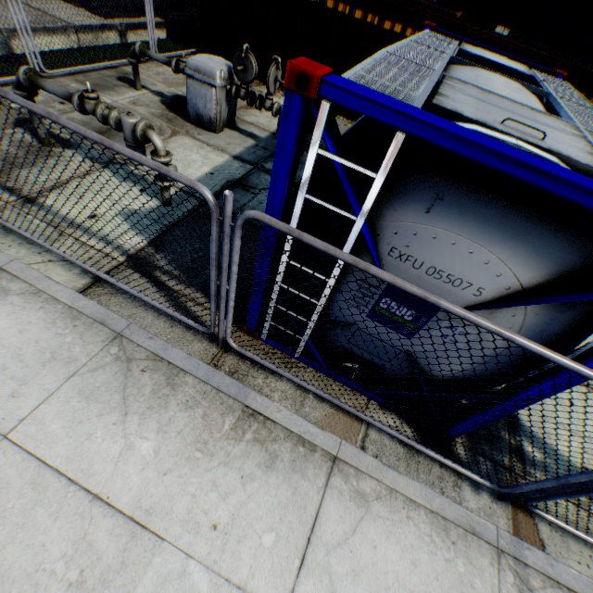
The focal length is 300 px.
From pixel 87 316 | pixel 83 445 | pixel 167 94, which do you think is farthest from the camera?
pixel 167 94

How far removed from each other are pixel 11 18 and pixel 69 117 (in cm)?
465

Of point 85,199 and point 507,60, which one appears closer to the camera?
point 85,199

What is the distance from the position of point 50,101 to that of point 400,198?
28.2 feet

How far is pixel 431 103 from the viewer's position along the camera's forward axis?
210 cm

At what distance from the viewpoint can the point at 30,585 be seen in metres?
2.24

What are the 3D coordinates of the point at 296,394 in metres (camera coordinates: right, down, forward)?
(-0.01, 1.20, 3.65)

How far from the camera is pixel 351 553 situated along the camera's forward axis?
2791 mm

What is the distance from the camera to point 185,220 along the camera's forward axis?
204 inches

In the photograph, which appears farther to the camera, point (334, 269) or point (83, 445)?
point (83, 445)

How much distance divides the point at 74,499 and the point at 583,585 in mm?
5060

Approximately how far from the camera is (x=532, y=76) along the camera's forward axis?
4.83m

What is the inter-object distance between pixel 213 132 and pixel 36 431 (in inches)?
281

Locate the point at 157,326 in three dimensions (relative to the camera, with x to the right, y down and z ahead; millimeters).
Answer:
(-1788, 386, 3803)

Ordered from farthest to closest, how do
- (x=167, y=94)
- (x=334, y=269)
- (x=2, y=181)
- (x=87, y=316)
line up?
(x=167, y=94), (x=2, y=181), (x=87, y=316), (x=334, y=269)

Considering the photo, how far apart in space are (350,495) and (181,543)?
65.1 inches

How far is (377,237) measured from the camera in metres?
2.38

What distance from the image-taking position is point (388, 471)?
3328 millimetres

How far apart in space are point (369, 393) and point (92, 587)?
3.09m

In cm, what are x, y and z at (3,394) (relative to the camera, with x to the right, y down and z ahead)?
(-293, 98, 297)

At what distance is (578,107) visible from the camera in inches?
147

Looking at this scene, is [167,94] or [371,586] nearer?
[371,586]

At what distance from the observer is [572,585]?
3.03m
